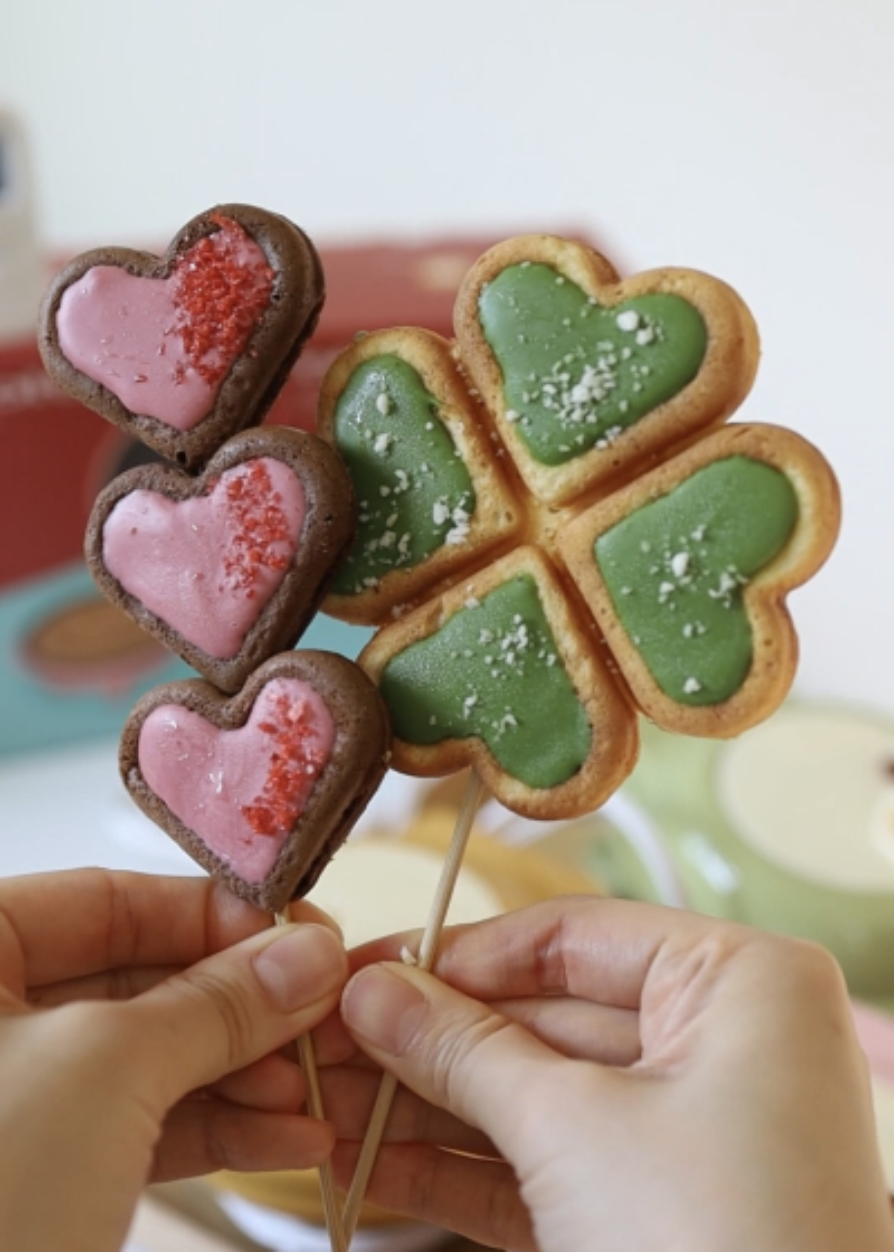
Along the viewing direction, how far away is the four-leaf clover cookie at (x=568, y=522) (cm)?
33.1 cm
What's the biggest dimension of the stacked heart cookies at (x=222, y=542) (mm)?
122 mm
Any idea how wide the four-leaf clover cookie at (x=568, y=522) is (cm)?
10.1 cm
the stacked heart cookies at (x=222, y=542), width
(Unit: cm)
4.8 cm
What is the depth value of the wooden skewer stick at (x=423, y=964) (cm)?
35.0 cm
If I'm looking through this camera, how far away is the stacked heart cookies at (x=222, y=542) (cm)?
33.3 cm
